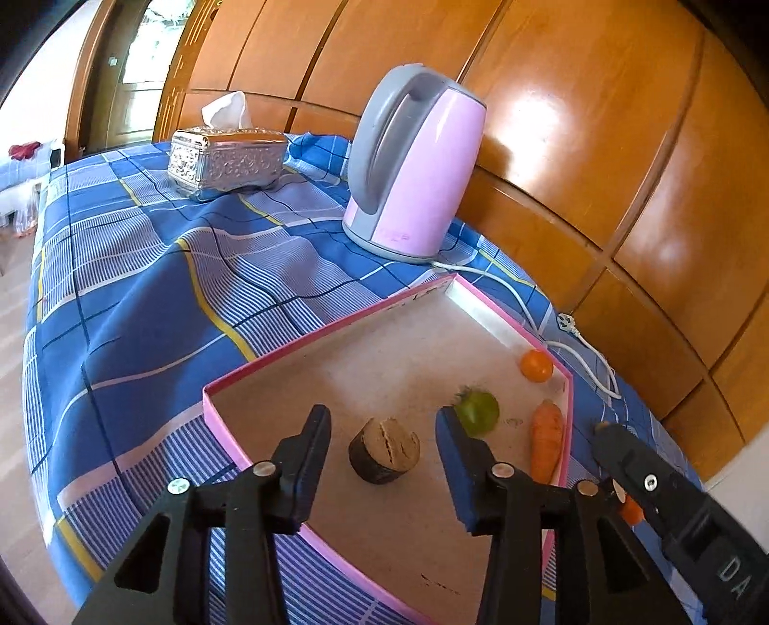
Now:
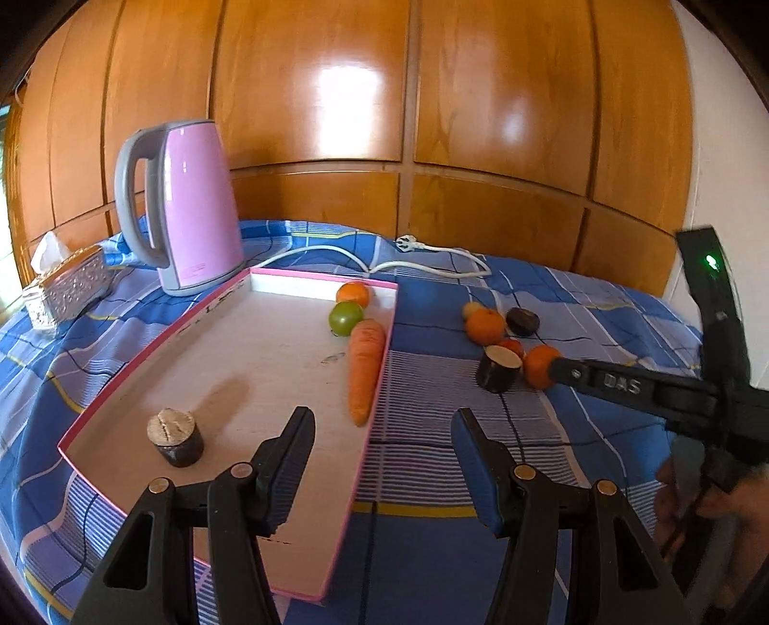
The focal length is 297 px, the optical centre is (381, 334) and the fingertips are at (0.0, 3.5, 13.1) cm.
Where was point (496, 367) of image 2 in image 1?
[613, 495]
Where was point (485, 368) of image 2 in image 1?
[605, 492]
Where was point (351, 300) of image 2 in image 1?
[539, 371]
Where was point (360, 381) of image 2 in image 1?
[547, 468]
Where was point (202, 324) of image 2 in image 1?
[401, 309]
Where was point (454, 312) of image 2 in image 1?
[588, 419]
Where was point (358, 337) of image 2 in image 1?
[549, 422]
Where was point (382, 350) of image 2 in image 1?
[561, 443]
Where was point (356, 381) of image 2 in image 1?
[542, 466]
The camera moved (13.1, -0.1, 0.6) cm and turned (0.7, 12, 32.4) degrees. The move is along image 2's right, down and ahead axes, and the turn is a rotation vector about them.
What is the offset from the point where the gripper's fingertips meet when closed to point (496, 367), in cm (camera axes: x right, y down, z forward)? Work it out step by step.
Match in image 1: (613, 495)
Lens distortion: too large to triangulate
Depth by eye ≈ 22.0 cm
Right of the camera ≈ 9.0 cm
Down from the camera ≈ 2.6 cm
From the fingertips = (right, down, depth) - fingertips = (9.0, 2.6, 22.0) - (0.0, 3.5, 13.1) = (9.0, -0.9, 8.9) cm
Between the fingers? no
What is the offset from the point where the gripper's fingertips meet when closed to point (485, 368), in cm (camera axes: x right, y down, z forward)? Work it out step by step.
Match in image 1: (605, 492)
Lens distortion: too large to triangulate
Depth by eye ≈ 22.8 cm
Right of the camera ≈ 8.4 cm
Down from the camera ≈ 2.7 cm
From the fingertips = (right, down, depth) - fingertips = (8.4, 2.7, 22.8) - (0.0, 3.5, 13.1) = (8.4, -0.8, 9.7) cm
Between the fingers? no
